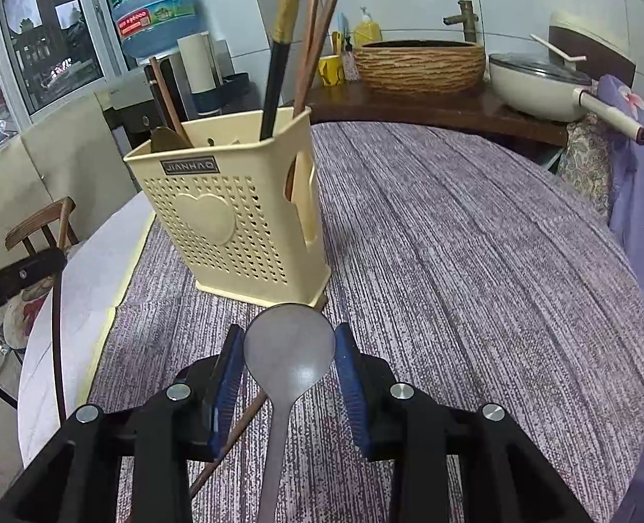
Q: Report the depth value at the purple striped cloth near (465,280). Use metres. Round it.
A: approximately 0.26m
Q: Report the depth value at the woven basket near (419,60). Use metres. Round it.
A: approximately 0.59m
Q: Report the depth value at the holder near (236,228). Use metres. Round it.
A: approximately 0.22m
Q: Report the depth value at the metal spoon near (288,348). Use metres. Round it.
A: approximately 0.11m
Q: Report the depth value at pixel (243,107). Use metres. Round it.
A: approximately 0.93m
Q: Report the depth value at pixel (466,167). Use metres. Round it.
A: approximately 0.41m
